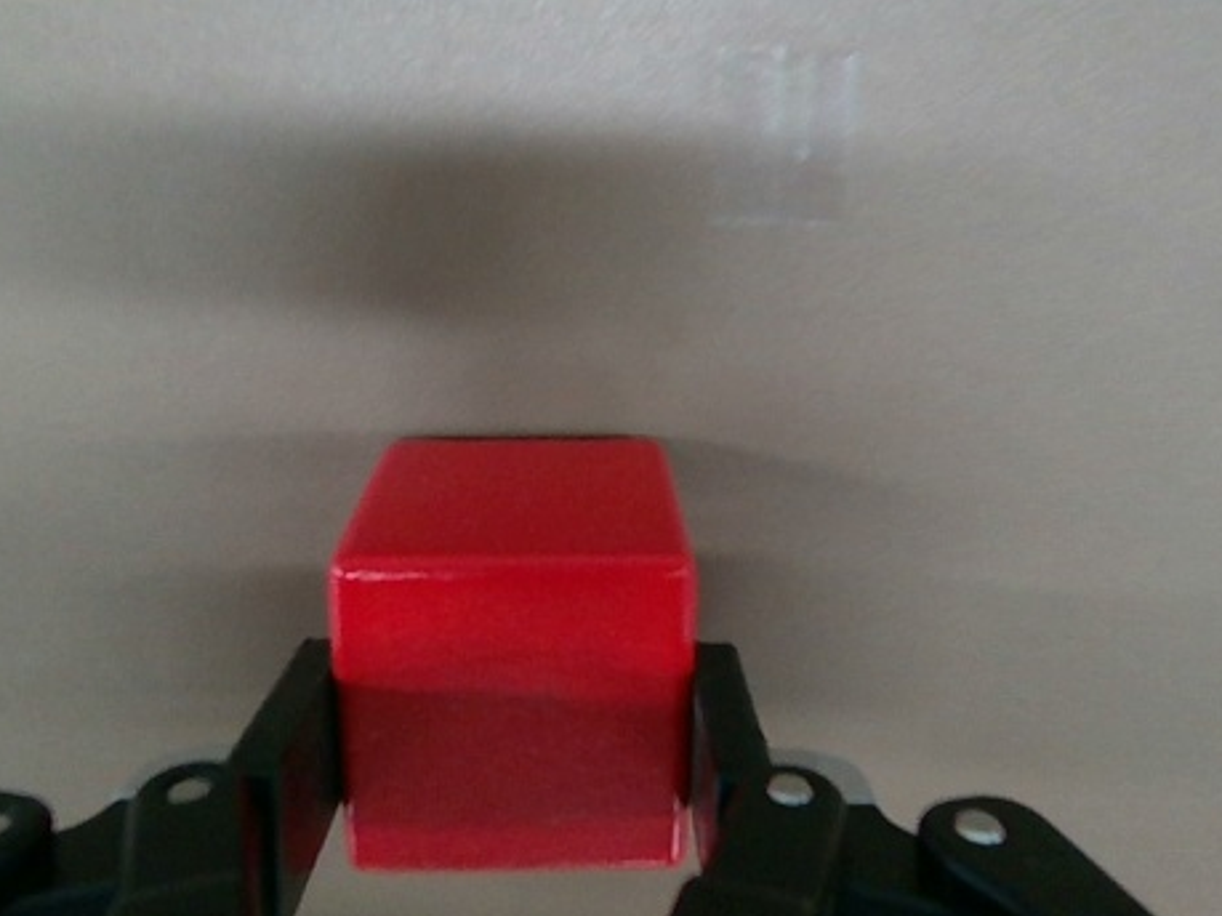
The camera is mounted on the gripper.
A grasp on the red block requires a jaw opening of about fifty-one millimetres.
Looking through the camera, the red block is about one hundred forty-three millimetres away.
